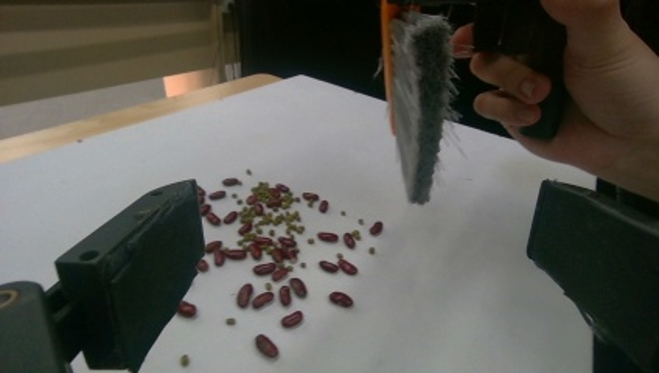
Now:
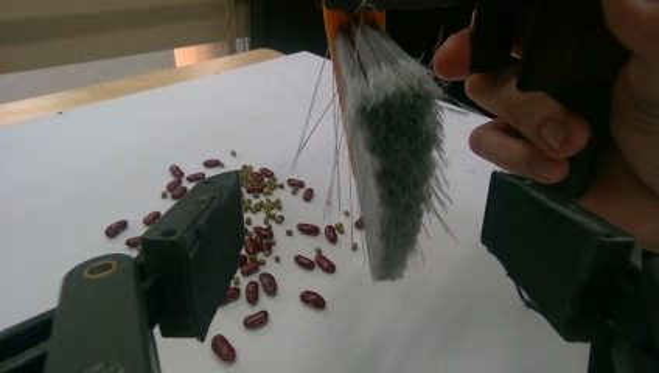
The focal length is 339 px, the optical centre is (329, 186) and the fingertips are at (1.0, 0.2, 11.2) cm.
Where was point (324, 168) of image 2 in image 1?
[336, 182]
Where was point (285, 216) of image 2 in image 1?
[305, 227]
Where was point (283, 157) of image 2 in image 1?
[296, 173]
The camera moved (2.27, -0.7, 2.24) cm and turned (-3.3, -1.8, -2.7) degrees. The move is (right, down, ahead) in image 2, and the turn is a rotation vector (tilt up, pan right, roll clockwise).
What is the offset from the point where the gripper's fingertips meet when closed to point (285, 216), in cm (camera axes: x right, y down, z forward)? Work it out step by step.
Match in image 1: (305, 227)
Lens distortion: small
Corrected for the turn = (305, 227) rotated by (3.3, 1.8, 2.7) degrees = (314, 206)
Parallax in x = 314 - 285 = 29 px
Pixels from centre = 314 - 329 = -15 px
Depth = (focal length * move right - pixels from centre * move ahead) / parallax = (339 * 2.27 - (-15) * 2.24) / 29 = (769.53 - (-33.6)) / 29 = 803.13 / 29 = 27.7 cm
Right of the camera = (x - centre x) * depth / focal length = (285 - 329) * 27.7 / 339 = -3.6 cm
Down from the camera = (y - centre y) * depth / focal length = (216 - 186) * 27.7 / 339 = 2.5 cm
From the fingertips = (right, down, depth) - fingertips = (-3.6, 2.5, 27.7) - (1.0, 0.2, 11.2) = (-4.6, 2.3, 16.5) cm
Would closing now pinch that exact spot? no
